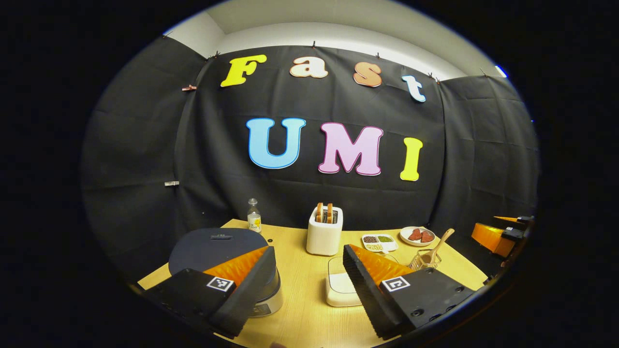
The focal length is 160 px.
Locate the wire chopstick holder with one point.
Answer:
(420, 263)

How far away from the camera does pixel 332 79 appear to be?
74.3cm

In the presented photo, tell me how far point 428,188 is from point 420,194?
79 millimetres

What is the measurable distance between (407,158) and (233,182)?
39.09 inches

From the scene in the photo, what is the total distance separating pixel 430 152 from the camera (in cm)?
73.6

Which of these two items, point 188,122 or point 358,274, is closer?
point 358,274

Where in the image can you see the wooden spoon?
(437, 246)

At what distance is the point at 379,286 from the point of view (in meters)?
0.062

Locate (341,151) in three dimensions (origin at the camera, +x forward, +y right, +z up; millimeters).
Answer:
(790, 169, 156)

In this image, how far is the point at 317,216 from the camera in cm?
54.7

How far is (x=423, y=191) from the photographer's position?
0.765 metres

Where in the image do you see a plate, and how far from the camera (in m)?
[418,236], 0.566 m

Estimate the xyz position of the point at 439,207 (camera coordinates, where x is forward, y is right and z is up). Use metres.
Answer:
(0.701, 0.821, -0.219)

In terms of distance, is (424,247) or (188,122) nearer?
(424,247)

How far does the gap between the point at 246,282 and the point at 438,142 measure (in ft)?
3.751

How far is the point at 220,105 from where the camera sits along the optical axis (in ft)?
2.519

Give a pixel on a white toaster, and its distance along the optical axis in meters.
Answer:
(324, 232), 0.501 meters

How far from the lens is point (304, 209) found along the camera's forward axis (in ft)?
2.655

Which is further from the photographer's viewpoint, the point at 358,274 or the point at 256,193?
the point at 256,193

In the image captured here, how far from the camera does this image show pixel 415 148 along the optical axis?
745 millimetres

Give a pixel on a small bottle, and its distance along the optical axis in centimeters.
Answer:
(253,217), 64.4 centimeters

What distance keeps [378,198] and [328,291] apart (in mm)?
632

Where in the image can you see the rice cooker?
(220, 251)
